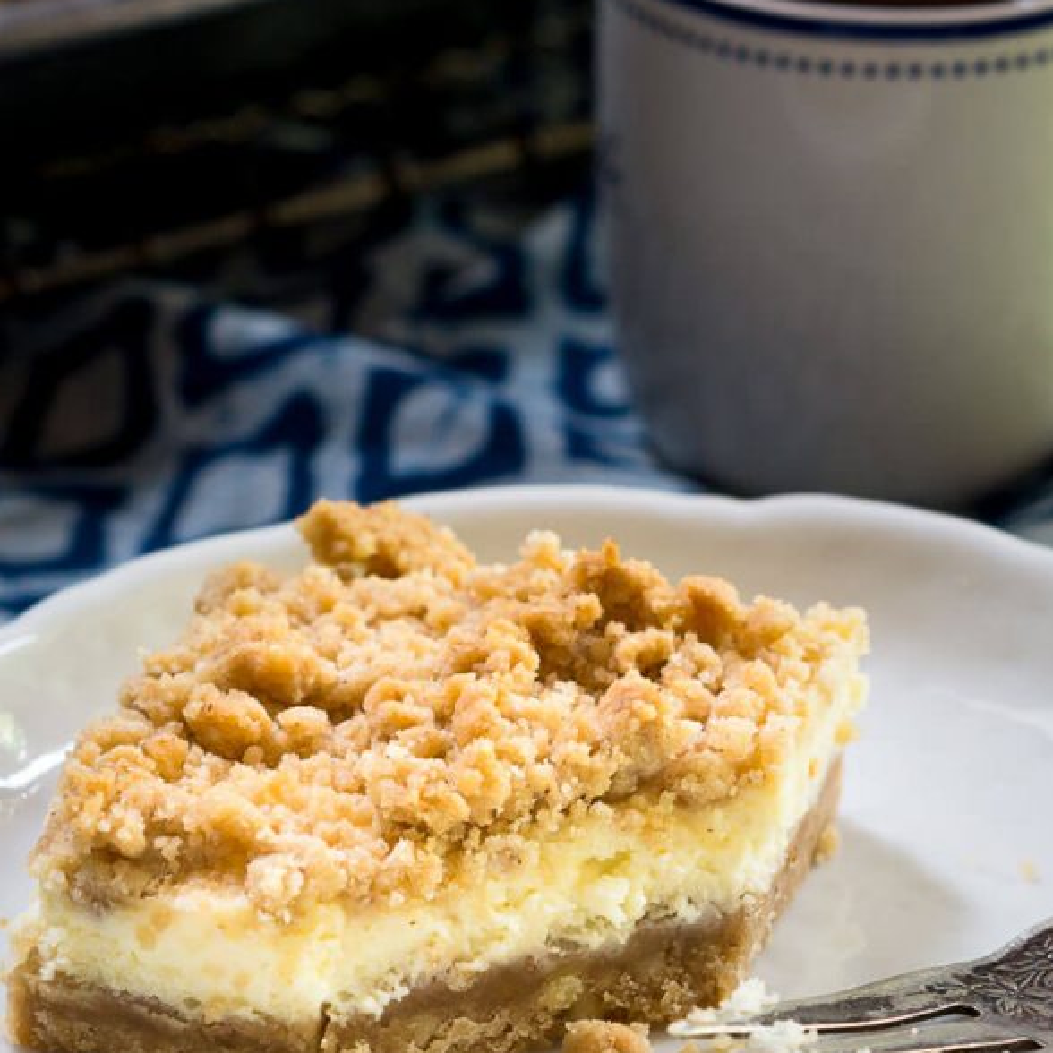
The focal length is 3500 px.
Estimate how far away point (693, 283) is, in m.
0.43
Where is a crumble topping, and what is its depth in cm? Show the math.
Position in the image: (423, 715)
Endpoints: (63, 788), (862, 627)
Size in the image = sqrt((862 - 63)^2 + (788 - 627)^2) = 815 px
Real size ≈ 7.9 cm
Depth = focal length * real size / size in the image = 3500 * 7.9 / 815 = 33.9 cm
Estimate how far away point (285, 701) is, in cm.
34.4
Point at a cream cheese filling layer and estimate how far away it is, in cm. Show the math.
Position in the image: (448, 926)
Endpoints: (45, 976), (808, 808)
Size in the image = sqrt((808 - 45)^2 + (976 - 808)^2) = 781 px
Real size ≈ 7.4 cm
Depth = focal length * real size / size in the image = 3500 * 7.4 / 781 = 33.2 cm
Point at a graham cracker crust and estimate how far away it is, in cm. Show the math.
Position in the image: (425, 1016)
Endpoints: (13, 1037), (761, 942)
Size in the image = sqrt((761 - 13)^2 + (1037 - 942)^2) = 754 px
Real size ≈ 7.1 cm
Depth = focal length * real size / size in the image = 3500 * 7.1 / 754 = 33.0 cm
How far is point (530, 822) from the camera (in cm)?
33.0
